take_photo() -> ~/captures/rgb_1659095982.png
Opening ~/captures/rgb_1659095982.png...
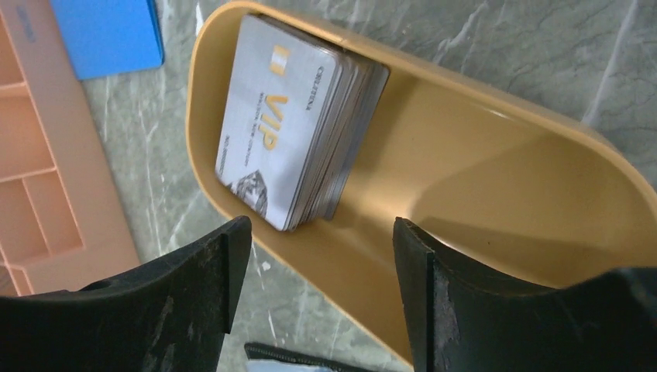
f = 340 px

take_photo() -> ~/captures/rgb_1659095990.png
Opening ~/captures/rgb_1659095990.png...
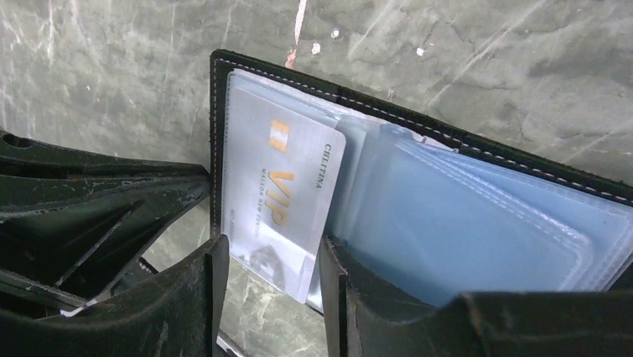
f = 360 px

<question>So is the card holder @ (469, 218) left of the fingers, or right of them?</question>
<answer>right</answer>
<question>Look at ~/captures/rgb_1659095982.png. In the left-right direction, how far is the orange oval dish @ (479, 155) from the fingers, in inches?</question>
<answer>2.5 inches right</answer>
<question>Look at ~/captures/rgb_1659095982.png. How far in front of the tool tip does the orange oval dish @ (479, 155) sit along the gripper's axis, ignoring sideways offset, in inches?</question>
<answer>0.5 inches</answer>
